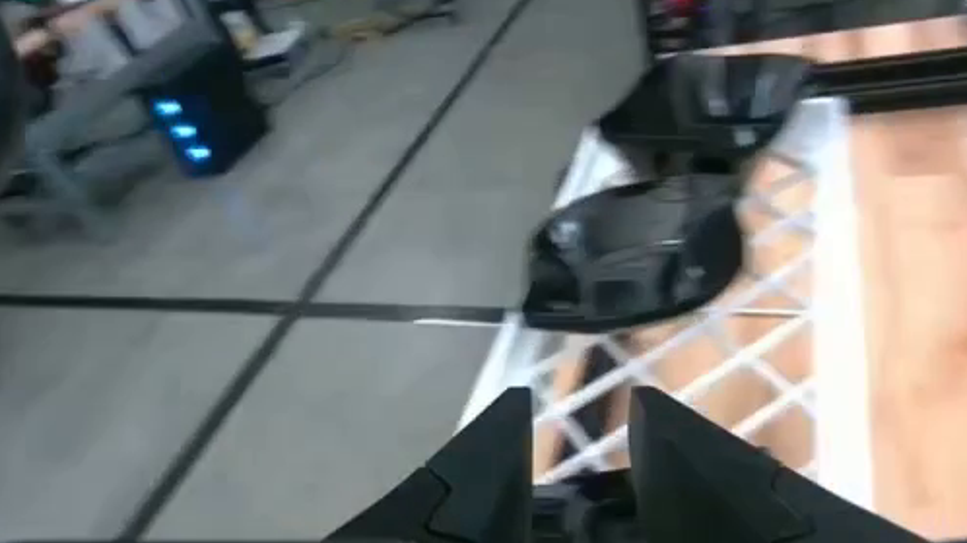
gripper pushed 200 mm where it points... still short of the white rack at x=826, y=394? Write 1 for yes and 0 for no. 0
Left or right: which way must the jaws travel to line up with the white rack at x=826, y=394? right
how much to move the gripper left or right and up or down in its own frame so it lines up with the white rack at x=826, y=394 right by 94 mm / down by 47 mm
